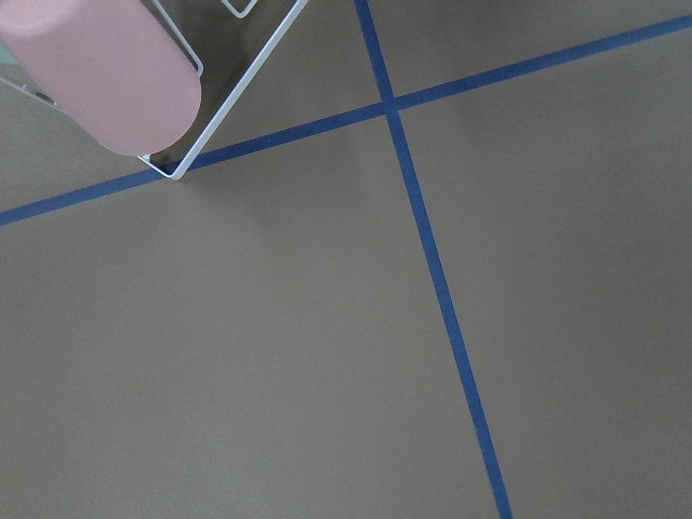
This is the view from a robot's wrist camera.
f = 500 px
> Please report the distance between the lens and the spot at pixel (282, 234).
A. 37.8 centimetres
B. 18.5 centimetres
A
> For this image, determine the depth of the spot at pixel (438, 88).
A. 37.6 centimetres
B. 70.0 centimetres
A
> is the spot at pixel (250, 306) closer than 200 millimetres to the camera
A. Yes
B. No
B
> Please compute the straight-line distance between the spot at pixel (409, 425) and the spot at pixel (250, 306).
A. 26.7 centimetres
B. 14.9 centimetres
B
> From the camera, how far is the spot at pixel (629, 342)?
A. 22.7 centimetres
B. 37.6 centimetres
B
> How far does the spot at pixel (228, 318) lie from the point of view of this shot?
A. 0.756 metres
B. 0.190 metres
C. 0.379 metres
C
